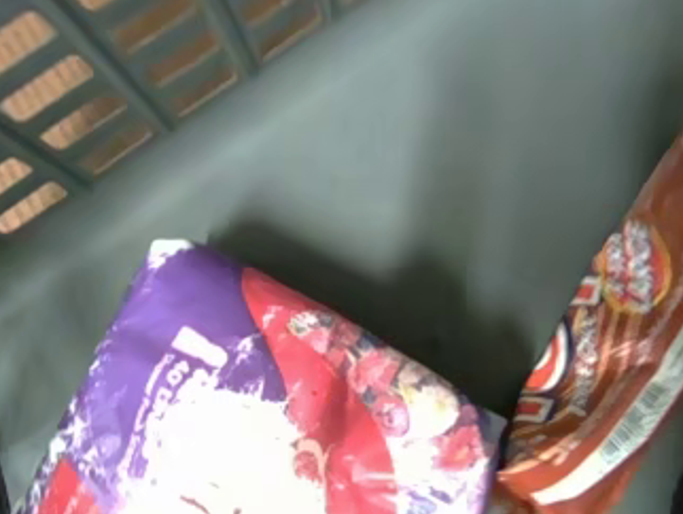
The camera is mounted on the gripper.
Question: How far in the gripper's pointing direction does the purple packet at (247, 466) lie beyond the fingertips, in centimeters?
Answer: roughly 6.8 centimeters

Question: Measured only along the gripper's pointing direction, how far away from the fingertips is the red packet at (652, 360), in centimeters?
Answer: roughly 10.9 centimeters

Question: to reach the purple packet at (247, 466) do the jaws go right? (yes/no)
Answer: no

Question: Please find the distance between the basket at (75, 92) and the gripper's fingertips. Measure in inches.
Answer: roughly 5.9 inches

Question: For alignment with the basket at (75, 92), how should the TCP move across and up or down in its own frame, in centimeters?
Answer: 7.6 centimeters left, 2.3 centimeters up

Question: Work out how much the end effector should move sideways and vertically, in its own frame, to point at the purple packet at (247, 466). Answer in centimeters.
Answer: 2.3 centimeters left, 6.2 centimeters down

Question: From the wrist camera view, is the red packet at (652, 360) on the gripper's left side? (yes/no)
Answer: no

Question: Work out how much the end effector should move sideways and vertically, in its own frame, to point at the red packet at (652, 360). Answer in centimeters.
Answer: 10.1 centimeters right, 5.7 centimeters down

